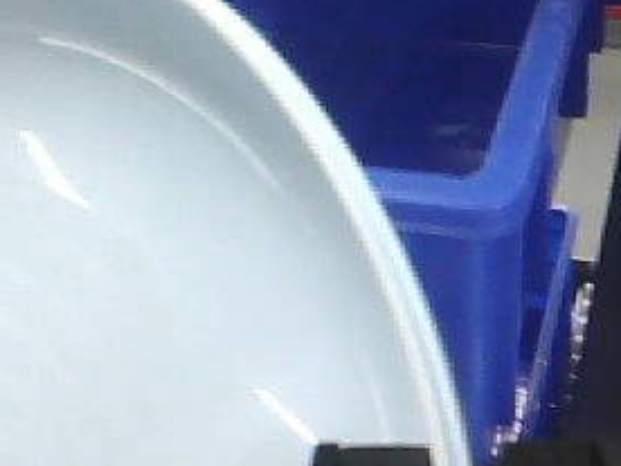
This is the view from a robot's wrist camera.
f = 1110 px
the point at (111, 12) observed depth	0.153 m
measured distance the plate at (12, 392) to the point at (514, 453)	0.092 m
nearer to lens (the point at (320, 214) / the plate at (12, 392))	the point at (320, 214)
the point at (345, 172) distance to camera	0.124 m
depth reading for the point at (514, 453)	0.111 m
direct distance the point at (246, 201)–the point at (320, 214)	0.013 m
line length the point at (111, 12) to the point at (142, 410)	0.057 m
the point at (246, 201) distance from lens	0.156 m
